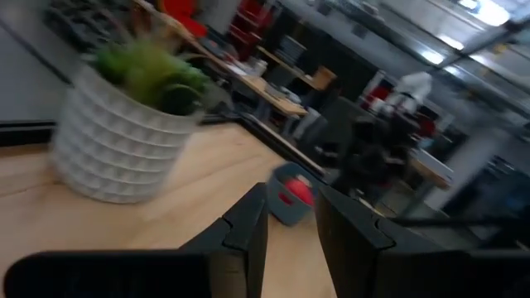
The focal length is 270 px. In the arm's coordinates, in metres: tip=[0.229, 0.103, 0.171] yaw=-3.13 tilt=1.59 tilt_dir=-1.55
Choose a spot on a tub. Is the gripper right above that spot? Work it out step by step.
Tub: at (285, 199)
Where the gripper would land: below the picture
Offset right in the picture ≈ 0.112 m
Offset up in the picture ≈ 0.313 m
Picture right, in the arm's axes = (cos(yaw), sin(yaw)) = (cos(-3.13), sin(-3.13)) = (-1.000, -0.012)
Picture up, in the arm's axes = (-sin(yaw), cos(yaw)) = (0.012, -1.000)
Move = offset right · picture right + offset up · picture up = 0.112 · (-1.000, -0.012) + 0.313 · (0.012, -1.000) = (-0.108, -0.314) m
Target = tip + move = (0.229, 0.103) + (-0.108, -0.314) = (0.121, -0.211) m
Length of the move = √((-0.108)² + (-0.314)²) = 0.332 m
Lined up (within 0.02 m)? 0.332 ≥ 0.02, so no
